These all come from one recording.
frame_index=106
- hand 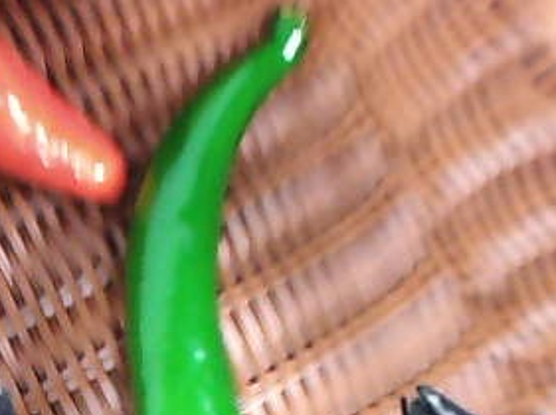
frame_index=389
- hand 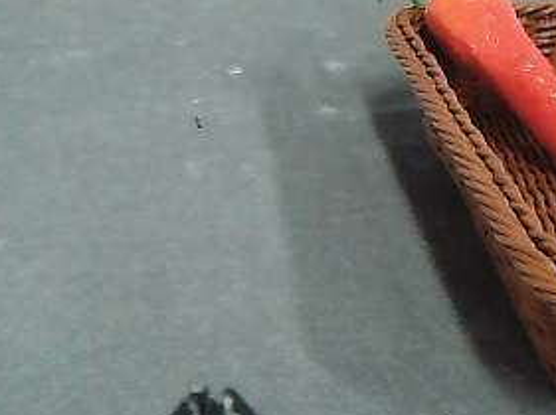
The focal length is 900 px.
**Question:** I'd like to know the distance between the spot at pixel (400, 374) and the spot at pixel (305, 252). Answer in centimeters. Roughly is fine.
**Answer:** 9

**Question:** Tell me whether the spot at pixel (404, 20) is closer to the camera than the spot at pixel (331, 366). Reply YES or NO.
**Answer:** NO.

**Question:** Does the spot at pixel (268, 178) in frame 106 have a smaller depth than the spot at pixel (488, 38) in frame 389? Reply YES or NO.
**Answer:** YES.

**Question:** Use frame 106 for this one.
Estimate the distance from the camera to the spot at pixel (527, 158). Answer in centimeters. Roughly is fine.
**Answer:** 21

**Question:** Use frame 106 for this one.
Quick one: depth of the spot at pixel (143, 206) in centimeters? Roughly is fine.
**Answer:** 22

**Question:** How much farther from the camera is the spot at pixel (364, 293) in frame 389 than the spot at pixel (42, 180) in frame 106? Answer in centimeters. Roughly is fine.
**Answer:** 15

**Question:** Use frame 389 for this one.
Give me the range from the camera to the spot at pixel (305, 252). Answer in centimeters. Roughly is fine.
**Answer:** 40

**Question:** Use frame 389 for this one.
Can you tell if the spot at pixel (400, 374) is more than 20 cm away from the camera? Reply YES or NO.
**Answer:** YES.

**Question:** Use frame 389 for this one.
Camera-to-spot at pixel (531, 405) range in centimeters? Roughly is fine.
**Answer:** 32

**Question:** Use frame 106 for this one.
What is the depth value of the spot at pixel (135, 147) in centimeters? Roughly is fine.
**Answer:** 24

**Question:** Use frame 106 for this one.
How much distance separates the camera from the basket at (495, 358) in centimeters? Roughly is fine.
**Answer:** 23

